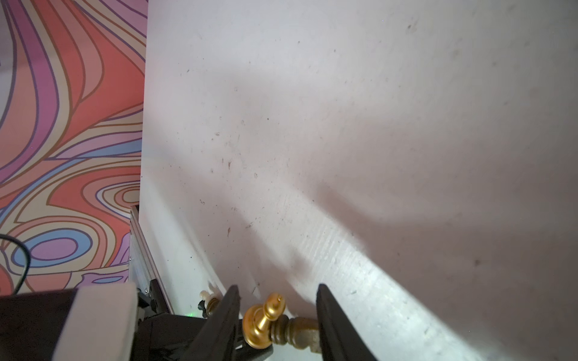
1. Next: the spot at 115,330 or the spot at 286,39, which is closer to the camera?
spot at 115,330
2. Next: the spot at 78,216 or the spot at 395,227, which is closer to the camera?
spot at 395,227
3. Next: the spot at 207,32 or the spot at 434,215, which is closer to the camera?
spot at 434,215
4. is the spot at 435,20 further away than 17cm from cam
Nope
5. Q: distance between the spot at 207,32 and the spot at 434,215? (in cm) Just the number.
24.6
